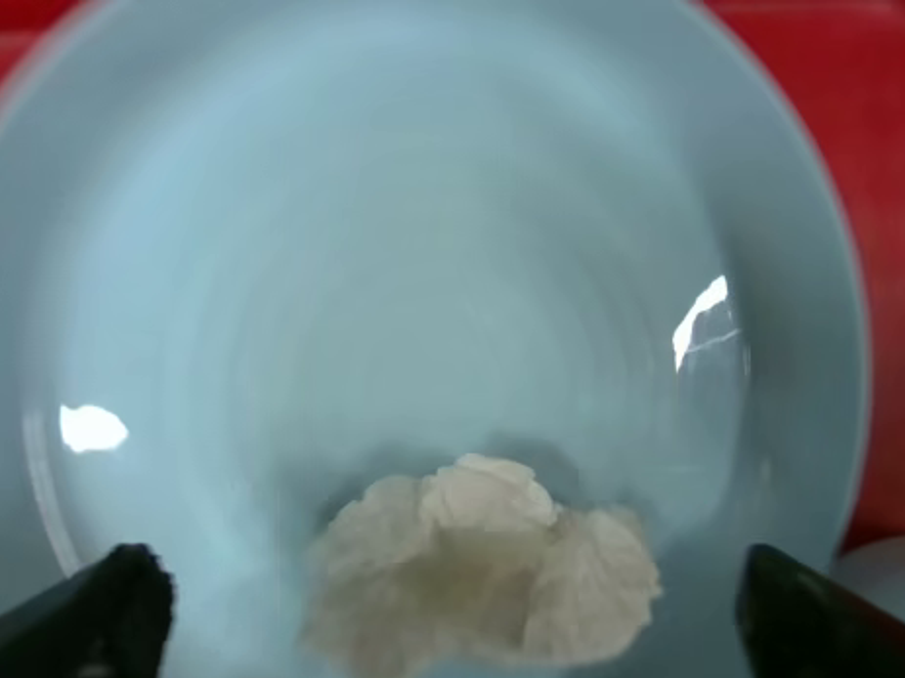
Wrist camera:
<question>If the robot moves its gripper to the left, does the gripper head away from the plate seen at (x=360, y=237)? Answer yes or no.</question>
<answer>No</answer>
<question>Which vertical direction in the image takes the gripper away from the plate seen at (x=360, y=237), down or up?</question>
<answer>Down</answer>
